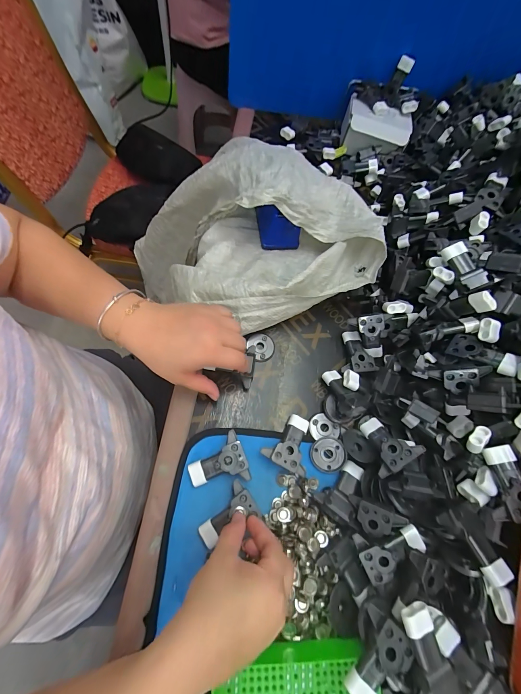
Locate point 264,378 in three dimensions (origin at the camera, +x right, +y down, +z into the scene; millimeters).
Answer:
(6, 43, 382)

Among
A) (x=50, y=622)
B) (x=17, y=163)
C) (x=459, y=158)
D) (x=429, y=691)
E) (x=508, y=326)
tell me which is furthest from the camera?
(x=17, y=163)

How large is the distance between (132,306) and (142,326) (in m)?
0.024

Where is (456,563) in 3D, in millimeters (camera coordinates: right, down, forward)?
(190, 210, 272)

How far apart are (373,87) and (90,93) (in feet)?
4.456

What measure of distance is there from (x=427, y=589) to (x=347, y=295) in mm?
348

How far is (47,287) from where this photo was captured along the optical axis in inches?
11.44

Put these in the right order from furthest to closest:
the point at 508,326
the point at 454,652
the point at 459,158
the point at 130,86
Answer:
1. the point at 130,86
2. the point at 459,158
3. the point at 508,326
4. the point at 454,652

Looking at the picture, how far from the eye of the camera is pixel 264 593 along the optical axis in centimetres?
21.2

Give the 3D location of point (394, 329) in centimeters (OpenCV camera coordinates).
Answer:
(19.1, -2.5, 40.0)

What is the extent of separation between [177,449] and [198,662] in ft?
0.587

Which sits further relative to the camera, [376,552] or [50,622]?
[50,622]

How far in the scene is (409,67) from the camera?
50.1 cm

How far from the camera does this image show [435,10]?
0.406 m

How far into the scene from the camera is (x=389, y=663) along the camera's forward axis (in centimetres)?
23.5

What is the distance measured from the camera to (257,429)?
1.167 feet

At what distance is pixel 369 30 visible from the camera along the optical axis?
371mm

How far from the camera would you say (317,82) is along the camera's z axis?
463mm

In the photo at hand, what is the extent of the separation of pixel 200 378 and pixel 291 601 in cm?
24.4

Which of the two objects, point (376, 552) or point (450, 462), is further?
point (450, 462)

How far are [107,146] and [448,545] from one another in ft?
4.127

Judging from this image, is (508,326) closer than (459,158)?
Yes

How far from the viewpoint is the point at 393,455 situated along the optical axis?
1.023 feet
